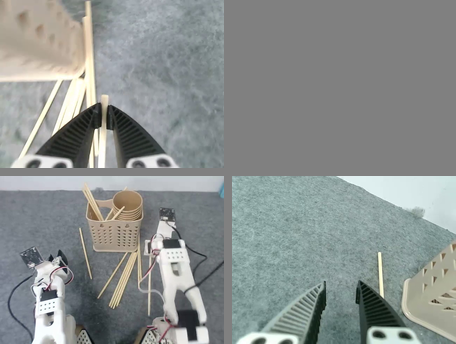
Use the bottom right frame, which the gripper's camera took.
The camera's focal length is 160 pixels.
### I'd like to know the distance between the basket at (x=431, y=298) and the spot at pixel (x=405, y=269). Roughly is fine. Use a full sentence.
Measured point to point, the basket at (x=431, y=298) and the spot at pixel (x=405, y=269) are 0.09 m apart.

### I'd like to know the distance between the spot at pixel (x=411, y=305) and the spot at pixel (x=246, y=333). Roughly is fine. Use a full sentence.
Measured point to point, the spot at pixel (x=411, y=305) and the spot at pixel (x=246, y=333) are 0.20 m apart.

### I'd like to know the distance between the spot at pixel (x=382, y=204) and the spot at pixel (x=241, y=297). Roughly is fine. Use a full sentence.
Measured point to point, the spot at pixel (x=382, y=204) and the spot at pixel (x=241, y=297) are 0.34 m apart.

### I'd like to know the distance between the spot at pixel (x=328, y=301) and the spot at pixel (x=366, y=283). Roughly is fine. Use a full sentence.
Measured point to point, the spot at pixel (x=328, y=301) and the spot at pixel (x=366, y=283) are 0.06 m apart.

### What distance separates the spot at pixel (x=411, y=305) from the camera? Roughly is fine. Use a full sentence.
From where the picture was taken, the spot at pixel (x=411, y=305) is about 0.21 m away.

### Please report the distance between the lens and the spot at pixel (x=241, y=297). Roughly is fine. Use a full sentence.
Seen from the camera, the spot at pixel (x=241, y=297) lies at a depth of 0.18 m.

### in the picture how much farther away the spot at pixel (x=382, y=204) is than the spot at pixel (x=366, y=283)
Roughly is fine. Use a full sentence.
Subtracting the depth of the spot at pixel (x=366, y=283) from that of the spot at pixel (x=382, y=204) gives 0.14 m.

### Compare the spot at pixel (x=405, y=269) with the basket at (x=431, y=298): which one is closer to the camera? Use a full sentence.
Weighing the spot at pixel (x=405, y=269) against the basket at (x=431, y=298) for camera distance, the nearer is the basket at (x=431, y=298).

